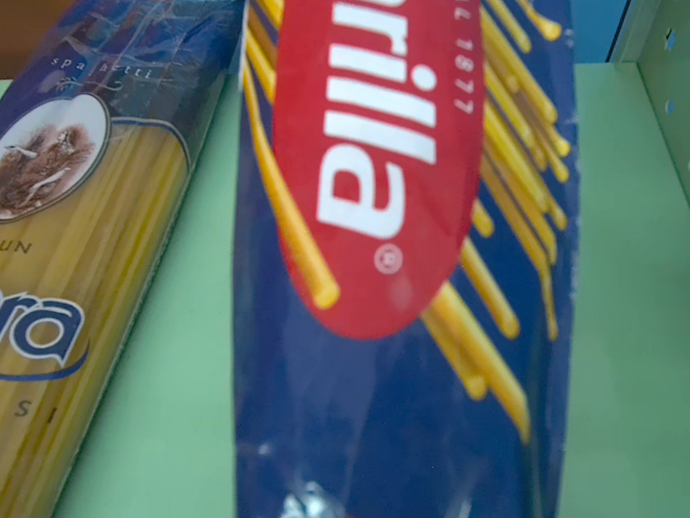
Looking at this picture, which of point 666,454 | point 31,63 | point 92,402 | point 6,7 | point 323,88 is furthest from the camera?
point 6,7

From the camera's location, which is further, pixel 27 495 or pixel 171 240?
pixel 171 240

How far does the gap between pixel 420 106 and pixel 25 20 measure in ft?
1.417

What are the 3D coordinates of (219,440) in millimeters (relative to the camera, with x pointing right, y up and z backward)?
(-38, -52, -165)

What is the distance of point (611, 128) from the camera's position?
19.9cm

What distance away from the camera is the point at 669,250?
170mm

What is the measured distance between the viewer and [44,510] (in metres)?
0.154

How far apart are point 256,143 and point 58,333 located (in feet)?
0.391

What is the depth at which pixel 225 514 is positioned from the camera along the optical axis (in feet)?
0.509

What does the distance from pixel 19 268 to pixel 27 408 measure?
0.134 feet

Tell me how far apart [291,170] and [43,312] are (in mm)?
127

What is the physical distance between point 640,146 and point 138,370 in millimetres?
210

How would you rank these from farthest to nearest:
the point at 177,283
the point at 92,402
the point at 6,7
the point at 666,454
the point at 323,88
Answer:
the point at 6,7, the point at 177,283, the point at 92,402, the point at 666,454, the point at 323,88

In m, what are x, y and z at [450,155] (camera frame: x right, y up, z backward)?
(0.015, 0.014, -0.067)

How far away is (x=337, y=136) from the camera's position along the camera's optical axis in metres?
0.068

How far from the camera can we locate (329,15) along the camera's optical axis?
73 millimetres

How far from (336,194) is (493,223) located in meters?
0.021

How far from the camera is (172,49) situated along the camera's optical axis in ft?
0.701

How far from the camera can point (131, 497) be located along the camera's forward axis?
16.1 cm

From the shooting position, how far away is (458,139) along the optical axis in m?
0.068

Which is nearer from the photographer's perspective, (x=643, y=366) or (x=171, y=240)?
(x=643, y=366)

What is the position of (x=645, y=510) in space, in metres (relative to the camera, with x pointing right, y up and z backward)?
(0.087, -0.067, -0.137)

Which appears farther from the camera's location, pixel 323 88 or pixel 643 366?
pixel 643 366
